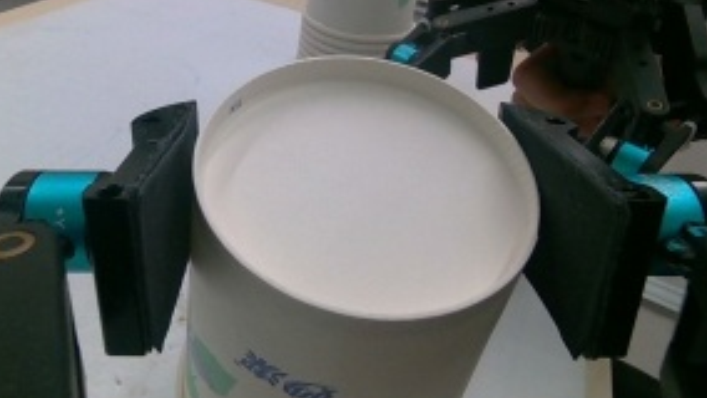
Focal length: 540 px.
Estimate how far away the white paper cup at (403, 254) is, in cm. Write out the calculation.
Physical span ≈ 4.7 cm
Endpoints: (194, 240), (524, 263)
Span in pixels = √((524 - 194)² + (263 - 240)²) = 331 px
Depth = focal length · physical span / span in pixels = 540 · 4.7 / 331 = 7.7 cm
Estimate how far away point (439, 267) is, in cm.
7.6
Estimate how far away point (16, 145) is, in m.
0.348
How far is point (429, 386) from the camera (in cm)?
7.9
